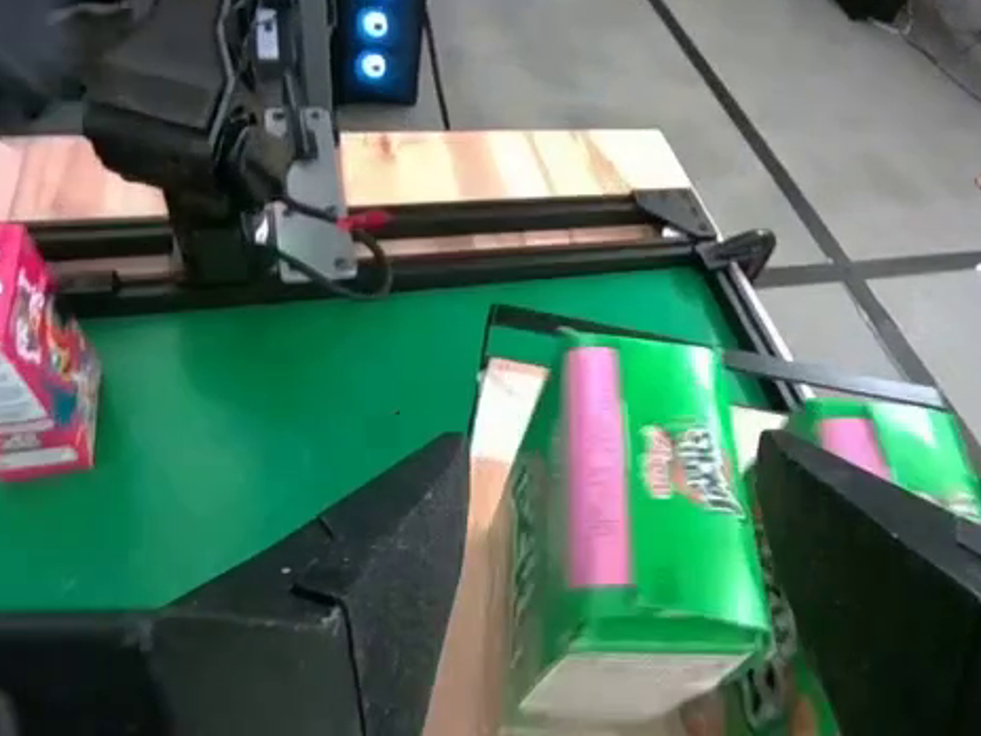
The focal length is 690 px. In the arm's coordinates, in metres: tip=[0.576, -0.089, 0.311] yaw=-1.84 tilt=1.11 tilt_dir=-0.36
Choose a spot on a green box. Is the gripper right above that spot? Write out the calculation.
Green box: at (631, 527)
Going straight down, the gripper lands at: (593, 545)
Offset right in the picture ≈ 0.007 m
Offset up in the picture ≈ 0.004 m
Picture right, in the arm's axes = (cos(yaw), sin(yaw)) = (cos(-1.84), sin(-1.84)) = (-0.266, -0.964)
Picture up, in the arm's axes = (-sin(yaw), cos(yaw)) = (0.964, -0.266)
Move = offset right * picture right + offset up * picture up = 0.007 * (-0.266, -0.964) + 0.004 * (0.964, -0.266) = (0.002, -0.008) m
New position = tip + move = (0.576, -0.089) + (0.002, -0.008) = (0.578, -0.097) m
Length of the move = sqrt(0.002^2 + (-0.008)^2) = 0.008 m
Lined up (within 0.02 m)? 0.008 < 0.02, so yes
